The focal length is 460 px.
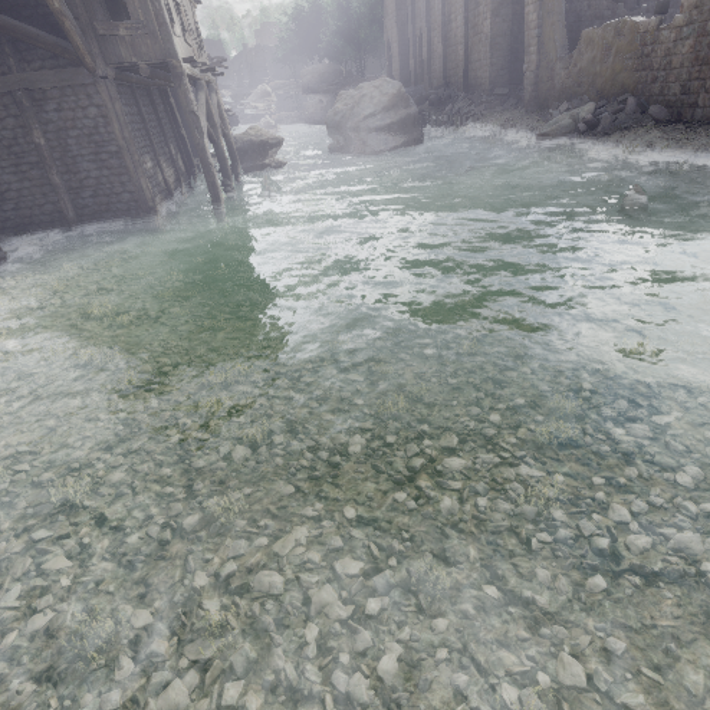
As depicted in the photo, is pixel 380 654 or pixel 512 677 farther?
pixel 380 654

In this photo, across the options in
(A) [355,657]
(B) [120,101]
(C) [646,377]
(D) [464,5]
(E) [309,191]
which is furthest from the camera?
(D) [464,5]

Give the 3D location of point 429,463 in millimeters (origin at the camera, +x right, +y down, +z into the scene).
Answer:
(817, 1200, 4947)

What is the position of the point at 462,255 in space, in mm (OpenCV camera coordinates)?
(2551, -2330, 11049)

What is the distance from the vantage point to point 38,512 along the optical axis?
4.81 metres

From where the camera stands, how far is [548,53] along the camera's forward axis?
24.8 m

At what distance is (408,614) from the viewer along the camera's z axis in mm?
3458

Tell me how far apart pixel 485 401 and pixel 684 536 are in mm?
2562

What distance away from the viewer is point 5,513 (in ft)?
15.8

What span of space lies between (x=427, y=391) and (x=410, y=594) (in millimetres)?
3023

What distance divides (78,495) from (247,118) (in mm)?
65736

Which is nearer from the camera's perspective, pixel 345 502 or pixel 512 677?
pixel 512 677

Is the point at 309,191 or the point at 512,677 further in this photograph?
the point at 309,191

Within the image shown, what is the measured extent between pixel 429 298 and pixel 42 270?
33.4 ft

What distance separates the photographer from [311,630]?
341 cm

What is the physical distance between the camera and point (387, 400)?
19.9 feet

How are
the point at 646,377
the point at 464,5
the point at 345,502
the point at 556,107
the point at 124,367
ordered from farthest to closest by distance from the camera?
the point at 464,5 → the point at 556,107 → the point at 124,367 → the point at 646,377 → the point at 345,502

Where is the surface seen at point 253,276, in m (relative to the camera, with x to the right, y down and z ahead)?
(-2.39, -1.82, 11.15)

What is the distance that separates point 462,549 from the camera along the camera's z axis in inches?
155

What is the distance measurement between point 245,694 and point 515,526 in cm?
259

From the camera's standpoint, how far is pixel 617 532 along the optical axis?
387cm

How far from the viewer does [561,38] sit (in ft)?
79.0

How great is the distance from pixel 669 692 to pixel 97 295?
11.8 meters
